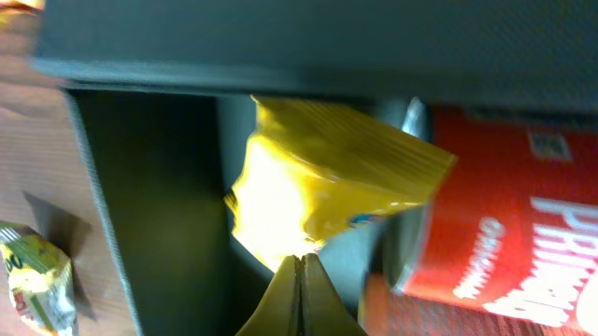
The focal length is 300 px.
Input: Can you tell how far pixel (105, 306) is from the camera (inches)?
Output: 10.2
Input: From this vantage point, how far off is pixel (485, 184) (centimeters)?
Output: 7.3
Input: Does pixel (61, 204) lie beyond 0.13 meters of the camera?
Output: Yes.
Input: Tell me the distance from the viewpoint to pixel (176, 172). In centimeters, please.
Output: 12.4
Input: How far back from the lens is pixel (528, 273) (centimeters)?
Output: 7.4
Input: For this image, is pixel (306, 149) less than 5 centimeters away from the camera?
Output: No.
